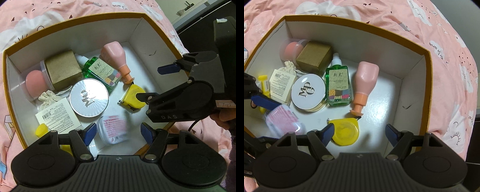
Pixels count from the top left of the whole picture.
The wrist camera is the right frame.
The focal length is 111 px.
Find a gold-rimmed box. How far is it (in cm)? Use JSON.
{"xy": [362, 38], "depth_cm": 17.3}
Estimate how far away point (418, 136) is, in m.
0.087
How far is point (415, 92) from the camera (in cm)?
16.6
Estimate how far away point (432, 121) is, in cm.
18.6
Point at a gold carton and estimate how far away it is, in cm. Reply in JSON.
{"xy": [314, 56], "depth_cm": 19.2}
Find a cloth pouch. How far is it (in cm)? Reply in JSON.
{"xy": [289, 68], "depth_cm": 19.7}
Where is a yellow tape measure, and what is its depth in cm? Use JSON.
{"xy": [345, 131], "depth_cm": 18.8}
